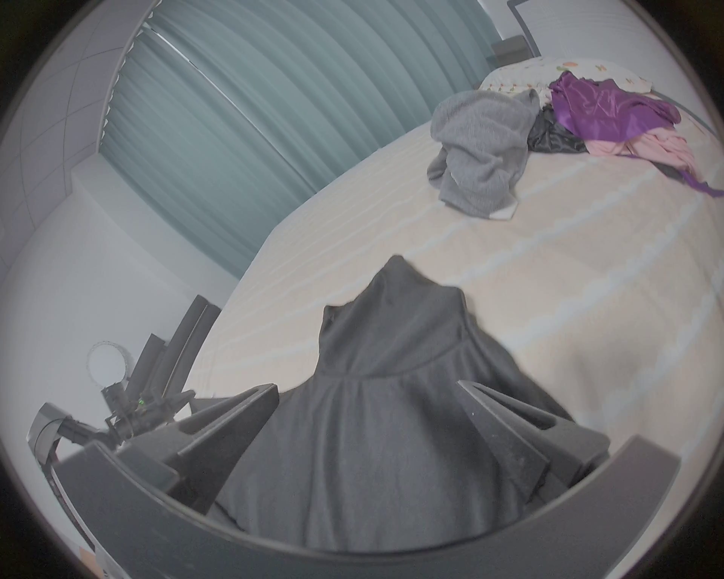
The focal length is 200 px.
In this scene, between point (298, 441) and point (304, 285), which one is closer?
point (298, 441)

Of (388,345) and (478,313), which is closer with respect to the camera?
(478,313)

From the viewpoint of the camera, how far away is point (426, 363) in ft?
0.475

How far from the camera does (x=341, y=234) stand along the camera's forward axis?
1.464ft

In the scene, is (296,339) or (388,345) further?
(296,339)

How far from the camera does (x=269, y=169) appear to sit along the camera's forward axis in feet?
4.074

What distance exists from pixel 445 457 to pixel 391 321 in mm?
124

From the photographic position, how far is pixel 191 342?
1.531m

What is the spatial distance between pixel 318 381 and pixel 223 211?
6.558 feet

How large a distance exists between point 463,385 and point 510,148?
0.982 ft

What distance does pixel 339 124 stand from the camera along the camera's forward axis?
1003 millimetres

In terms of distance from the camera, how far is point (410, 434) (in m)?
0.119

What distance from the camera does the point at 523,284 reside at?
138mm

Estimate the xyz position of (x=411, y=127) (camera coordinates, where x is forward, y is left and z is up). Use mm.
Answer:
(979, -312, 1001)

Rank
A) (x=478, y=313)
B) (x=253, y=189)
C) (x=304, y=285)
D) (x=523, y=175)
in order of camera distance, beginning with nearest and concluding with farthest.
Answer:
(x=478, y=313)
(x=523, y=175)
(x=304, y=285)
(x=253, y=189)

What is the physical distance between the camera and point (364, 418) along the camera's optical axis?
0.146 metres

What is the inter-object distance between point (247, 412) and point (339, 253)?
34.1cm

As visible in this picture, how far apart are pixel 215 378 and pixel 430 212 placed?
64.8 cm

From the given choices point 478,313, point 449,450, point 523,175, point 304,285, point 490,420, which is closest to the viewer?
point 490,420

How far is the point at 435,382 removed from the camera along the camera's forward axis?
0.133 meters

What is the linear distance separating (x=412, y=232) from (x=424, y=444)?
0.834ft

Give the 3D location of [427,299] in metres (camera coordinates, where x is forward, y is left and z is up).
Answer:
(0.173, -0.060, -0.009)

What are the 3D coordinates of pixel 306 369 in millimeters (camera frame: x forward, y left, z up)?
(242, 72, -105)
